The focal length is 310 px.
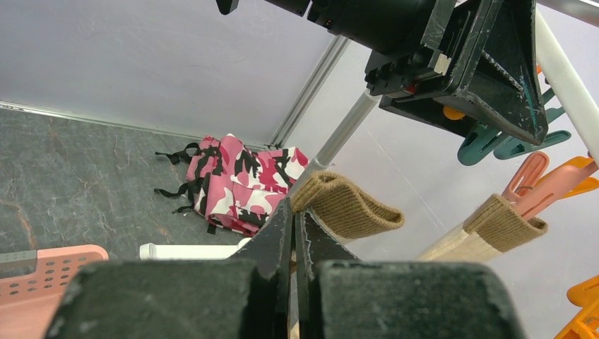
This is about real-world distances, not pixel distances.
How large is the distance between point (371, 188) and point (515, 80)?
524 mm

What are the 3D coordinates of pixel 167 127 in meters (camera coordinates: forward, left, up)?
(0.783, 0.337, 0.111)

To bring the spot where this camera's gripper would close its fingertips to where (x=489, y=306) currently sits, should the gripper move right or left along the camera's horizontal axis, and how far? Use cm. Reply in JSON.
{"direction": "right", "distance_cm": 2.1}

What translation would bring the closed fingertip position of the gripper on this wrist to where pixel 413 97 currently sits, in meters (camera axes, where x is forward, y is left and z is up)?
(0.028, -0.069, 0.060)

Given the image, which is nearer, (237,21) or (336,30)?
(336,30)

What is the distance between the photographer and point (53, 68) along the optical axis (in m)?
0.592

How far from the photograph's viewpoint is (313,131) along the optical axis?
33.49 inches

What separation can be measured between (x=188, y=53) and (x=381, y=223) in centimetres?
66.5

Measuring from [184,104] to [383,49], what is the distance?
0.673 metres

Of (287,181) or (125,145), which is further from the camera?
(287,181)

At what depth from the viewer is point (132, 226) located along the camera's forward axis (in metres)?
0.500

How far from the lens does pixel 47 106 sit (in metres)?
0.637

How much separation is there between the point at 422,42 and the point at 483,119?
59 millimetres

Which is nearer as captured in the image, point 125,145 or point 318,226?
point 318,226

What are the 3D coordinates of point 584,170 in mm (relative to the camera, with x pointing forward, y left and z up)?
(182, -172, 0)

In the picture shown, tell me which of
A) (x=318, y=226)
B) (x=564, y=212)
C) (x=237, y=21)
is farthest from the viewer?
(x=237, y=21)

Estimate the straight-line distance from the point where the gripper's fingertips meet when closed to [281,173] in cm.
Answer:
61.7

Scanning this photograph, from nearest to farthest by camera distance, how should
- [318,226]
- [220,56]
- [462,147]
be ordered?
[318,226]
[462,147]
[220,56]

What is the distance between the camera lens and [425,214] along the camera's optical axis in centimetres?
57.9

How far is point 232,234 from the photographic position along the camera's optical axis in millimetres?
592

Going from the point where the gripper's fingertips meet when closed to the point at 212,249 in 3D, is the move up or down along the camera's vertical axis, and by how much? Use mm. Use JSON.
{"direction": "down", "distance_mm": 119}

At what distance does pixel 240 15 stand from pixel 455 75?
24.42 inches

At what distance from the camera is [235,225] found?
1.928 feet

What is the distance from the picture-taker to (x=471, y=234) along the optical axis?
19.6cm

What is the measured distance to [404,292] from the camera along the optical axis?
0.032m

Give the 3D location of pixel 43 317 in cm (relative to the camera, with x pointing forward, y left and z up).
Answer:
(35.7, 30.0, -17.3)

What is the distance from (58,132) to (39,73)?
139 millimetres
